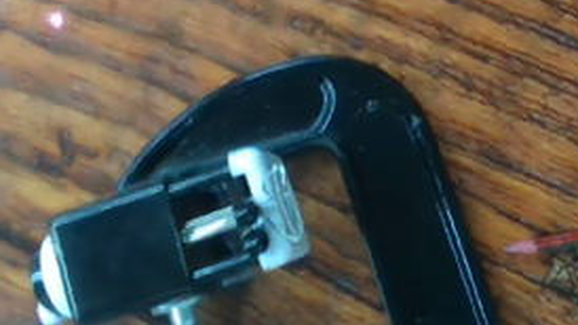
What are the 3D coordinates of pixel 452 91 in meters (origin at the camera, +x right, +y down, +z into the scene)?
(0.075, -0.032, 0.431)

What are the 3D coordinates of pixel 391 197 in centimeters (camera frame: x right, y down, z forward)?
(4.5, 1.5, 41.9)

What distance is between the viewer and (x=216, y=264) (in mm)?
359

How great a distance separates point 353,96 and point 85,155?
12.6 cm

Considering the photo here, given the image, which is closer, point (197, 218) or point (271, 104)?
point (197, 218)

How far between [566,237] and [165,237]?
0.576ft

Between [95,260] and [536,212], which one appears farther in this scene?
[536,212]

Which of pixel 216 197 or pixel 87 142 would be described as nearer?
pixel 216 197

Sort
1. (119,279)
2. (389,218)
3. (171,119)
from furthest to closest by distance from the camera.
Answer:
(171,119) > (389,218) > (119,279)

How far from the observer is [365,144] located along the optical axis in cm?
42.1

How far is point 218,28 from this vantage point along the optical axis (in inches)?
17.59

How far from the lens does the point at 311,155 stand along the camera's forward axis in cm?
43.8

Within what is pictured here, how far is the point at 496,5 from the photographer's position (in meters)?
0.430

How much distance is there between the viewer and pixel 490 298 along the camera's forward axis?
41.4cm

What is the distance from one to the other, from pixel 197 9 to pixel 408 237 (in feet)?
0.473

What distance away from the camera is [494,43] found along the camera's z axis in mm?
430

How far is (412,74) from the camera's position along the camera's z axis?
434mm

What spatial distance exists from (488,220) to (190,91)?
0.487 feet

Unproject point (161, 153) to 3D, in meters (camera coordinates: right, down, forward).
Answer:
(-0.055, -0.004, 0.430)

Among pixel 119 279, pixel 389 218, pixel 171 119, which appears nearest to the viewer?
pixel 119 279

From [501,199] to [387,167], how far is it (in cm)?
5.5

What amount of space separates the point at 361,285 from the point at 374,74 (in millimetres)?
95

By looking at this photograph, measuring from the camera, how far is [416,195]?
41.8 cm
